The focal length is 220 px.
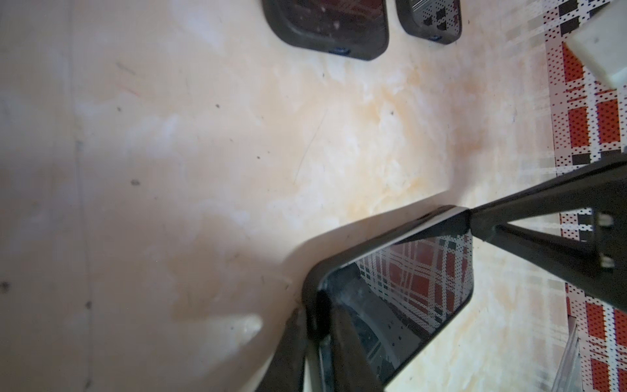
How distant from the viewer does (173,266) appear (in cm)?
7.4

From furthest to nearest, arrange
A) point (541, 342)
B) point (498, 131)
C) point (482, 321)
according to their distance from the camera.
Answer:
point (541, 342), point (498, 131), point (482, 321)

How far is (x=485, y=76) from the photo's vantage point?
0.227 metres

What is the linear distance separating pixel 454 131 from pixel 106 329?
23.1 centimetres

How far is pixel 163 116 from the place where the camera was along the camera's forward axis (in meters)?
0.073

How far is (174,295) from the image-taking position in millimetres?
74

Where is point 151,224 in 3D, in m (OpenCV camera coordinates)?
(-0.054, 0.009, 0.071)

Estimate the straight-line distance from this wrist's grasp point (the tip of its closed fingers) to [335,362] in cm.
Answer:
2.6

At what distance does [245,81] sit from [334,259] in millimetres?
83

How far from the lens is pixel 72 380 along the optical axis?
0.061 metres

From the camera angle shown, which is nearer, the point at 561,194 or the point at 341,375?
the point at 341,375

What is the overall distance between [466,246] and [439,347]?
0.243 ft

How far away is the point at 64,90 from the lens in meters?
0.060

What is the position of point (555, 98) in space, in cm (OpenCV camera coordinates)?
(46.6, -17.5, 42.8)

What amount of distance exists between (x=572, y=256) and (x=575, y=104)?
473mm

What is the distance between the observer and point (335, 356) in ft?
0.227

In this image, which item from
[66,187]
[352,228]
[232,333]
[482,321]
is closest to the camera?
[66,187]

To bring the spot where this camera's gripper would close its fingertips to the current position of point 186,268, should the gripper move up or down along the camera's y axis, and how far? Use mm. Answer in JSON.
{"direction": "up", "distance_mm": 27}

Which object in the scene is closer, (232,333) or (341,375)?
(341,375)

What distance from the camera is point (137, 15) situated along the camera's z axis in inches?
2.74

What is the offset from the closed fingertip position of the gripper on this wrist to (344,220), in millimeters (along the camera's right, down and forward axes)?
(15, -38, 21)

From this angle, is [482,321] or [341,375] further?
[482,321]

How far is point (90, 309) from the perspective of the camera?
0.207 ft

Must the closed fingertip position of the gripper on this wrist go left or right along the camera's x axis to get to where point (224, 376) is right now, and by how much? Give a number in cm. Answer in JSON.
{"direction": "left", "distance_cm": 3.4}

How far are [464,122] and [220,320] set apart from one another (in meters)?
0.228

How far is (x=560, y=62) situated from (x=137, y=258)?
0.671 metres

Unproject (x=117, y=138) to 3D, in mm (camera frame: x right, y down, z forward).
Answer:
(-60, -16, 66)
